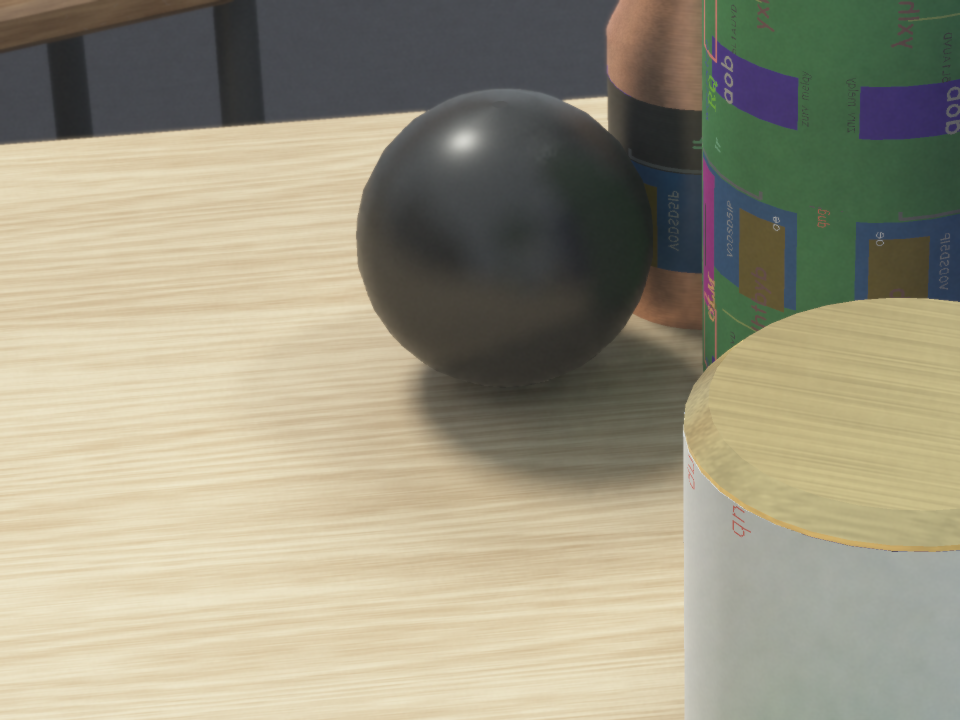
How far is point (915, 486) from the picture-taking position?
21.56 inches

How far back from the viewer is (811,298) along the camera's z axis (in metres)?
0.73

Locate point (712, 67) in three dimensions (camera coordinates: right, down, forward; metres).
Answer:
(0.049, -0.061, 0.731)

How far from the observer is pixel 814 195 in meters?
0.72

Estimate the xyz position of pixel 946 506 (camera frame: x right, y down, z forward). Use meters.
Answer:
(0.072, 0.023, 0.543)

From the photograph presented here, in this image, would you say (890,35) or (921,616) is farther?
(890,35)

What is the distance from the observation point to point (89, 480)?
0.76 metres

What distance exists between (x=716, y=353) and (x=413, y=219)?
73 millimetres

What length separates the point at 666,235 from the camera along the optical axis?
2.615 feet

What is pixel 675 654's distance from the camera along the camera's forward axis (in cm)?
69.9

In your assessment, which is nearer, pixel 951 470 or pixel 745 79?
pixel 951 470

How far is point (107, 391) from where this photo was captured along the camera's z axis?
793mm

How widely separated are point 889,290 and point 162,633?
0.17 meters

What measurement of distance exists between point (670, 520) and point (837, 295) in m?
0.06

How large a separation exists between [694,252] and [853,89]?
100 mm

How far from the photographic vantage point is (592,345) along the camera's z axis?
2.519 feet

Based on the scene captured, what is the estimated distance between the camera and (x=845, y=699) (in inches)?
21.98

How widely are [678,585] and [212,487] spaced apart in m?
0.11

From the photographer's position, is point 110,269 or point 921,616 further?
point 110,269

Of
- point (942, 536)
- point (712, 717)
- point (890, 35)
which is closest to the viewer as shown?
point (942, 536)

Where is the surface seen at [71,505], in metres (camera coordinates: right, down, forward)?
(-0.088, 0.031, 0.753)

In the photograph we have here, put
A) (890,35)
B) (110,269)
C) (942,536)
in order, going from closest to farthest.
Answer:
1. (942,536)
2. (890,35)
3. (110,269)

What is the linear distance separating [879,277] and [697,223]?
0.247 ft
